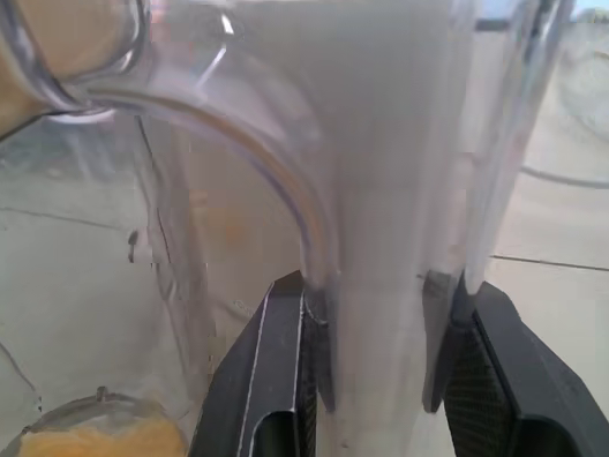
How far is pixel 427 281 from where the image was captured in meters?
0.07

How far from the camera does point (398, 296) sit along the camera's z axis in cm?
7.2

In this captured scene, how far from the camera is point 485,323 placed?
7.0cm

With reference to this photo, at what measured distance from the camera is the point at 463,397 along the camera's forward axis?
7.1 cm

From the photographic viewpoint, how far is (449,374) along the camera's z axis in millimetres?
78

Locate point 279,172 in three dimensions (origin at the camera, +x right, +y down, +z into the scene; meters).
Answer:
(-0.004, -0.009, 0.072)

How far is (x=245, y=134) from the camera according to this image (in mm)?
69

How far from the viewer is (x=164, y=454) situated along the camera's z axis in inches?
4.49

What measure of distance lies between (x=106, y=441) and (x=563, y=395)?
10.6 cm

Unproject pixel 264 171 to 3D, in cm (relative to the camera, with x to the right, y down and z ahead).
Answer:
(-0.6, -0.9, 7.3)

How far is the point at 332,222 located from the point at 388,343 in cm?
2.2

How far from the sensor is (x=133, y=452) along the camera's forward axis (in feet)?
0.37

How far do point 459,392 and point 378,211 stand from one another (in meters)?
0.03

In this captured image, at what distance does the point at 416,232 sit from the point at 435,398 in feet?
0.11

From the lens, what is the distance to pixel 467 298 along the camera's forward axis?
74mm

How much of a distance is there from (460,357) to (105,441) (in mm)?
93

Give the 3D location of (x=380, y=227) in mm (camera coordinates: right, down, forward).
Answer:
(11, 0, 69)
